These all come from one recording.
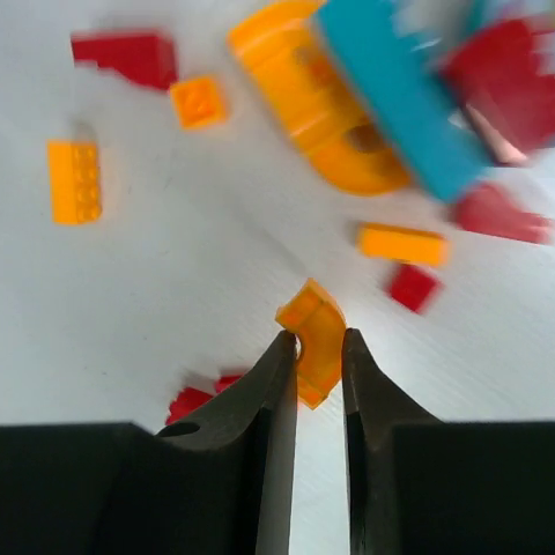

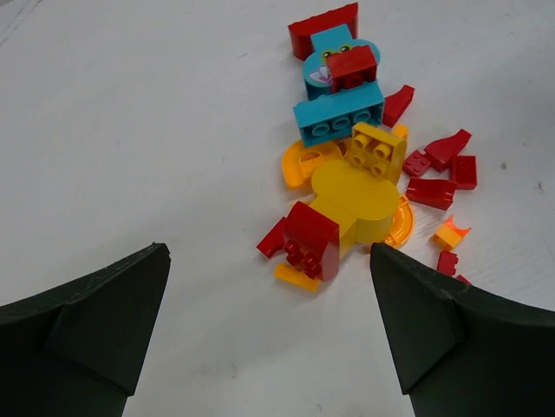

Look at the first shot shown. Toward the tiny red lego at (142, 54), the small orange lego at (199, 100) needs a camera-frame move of 1.8 centimetres to the left, 1.4 centimetres up and 0.7 centimetres back.
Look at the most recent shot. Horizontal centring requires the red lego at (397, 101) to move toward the left.
